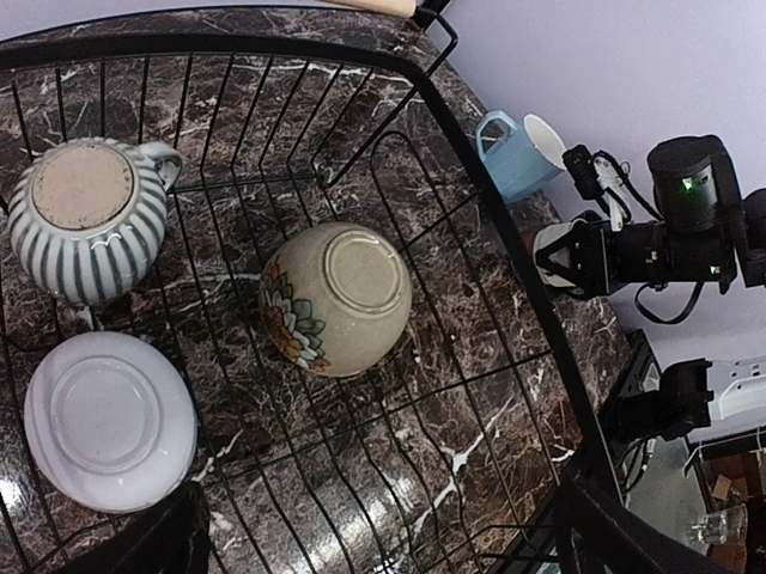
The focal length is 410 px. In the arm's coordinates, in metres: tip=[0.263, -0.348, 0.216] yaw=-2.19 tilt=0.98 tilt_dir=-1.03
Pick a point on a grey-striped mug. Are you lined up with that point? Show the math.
Grey-striped mug: pixel (86, 208)
Where the gripper would land if lowered vertically: (232, 479)
Error right in the picture ≈ -0.113 m
Error up in the picture ≈ 0.122 m
Picture right, in the arm's axes = (cos(yaw), sin(yaw)) = (cos(-2.19), sin(-2.19)) = (-0.580, -0.814)
Picture up, in the arm's axes = (-sin(yaw), cos(yaw)) = (0.814, -0.580)
Move = error right × picture right + error up × picture up = -0.113 × (-0.580, -0.814) + 0.122 × (0.814, -0.580) = (0.165, 0.021) m
Goal = tip + move = (0.263, -0.348) + (0.165, 0.021) = (0.428, -0.327) m
Length of the move = √(0.165² + 0.021²) = 0.166 m
Lined up (within 0.02 m)? 0.166 ≥ 0.02, so no
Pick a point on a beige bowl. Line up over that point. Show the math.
Beige bowl: pixel (336, 289)
Where the gripper would land if lowered vertically: (232, 479)
Error right in the picture ≈ 0.038 m
Error up in the picture ≈ 0.117 m
Picture right, in the arm's axes = (cos(yaw), sin(yaw)) = (cos(-2.19), sin(-2.19)) = (-0.580, -0.814)
Picture up, in the arm's axes = (-sin(yaw), cos(yaw)) = (0.814, -0.580)
Move = error right × picture right + error up × picture up = 0.038 × (-0.580, -0.814) + 0.117 × (0.814, -0.580) = (0.073, -0.099) m
Goal = tip + move = (0.263, -0.348) + (0.073, -0.099) = (0.336, -0.447) m
Length of the move = √(0.073² + (-0.099)²) = 0.123 m
Lined up to begin with (within 0.02 m)? 0.123 ≥ 0.02, so no
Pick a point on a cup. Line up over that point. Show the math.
Cup: pixel (522, 160)
Where the gripper would land if lowered vertically: (232, 479)
Error right in the picture ≈ 0.259 m
Error up in the picture ≈ 0.329 m
Picture right, in the arm's axes = (cos(yaw), sin(yaw)) = (cos(-2.19), sin(-2.19)) = (-0.580, -0.814)
Picture up, in the arm's axes = (-sin(yaw), cos(yaw)) = (0.814, -0.580)
Move = error right × picture right + error up × picture up = 0.259 × (-0.580, -0.814) + 0.329 × (0.814, -0.580) = (0.118, -0.402) m
Goal = tip + move = (0.263, -0.348) + (0.118, -0.402) = (0.381, -0.750) m
Length of the move = √(0.118² + (-0.402)²) = 0.419 m
Lined up to begin with (within 0.02 m)? 0.419 ≥ 0.02, so no
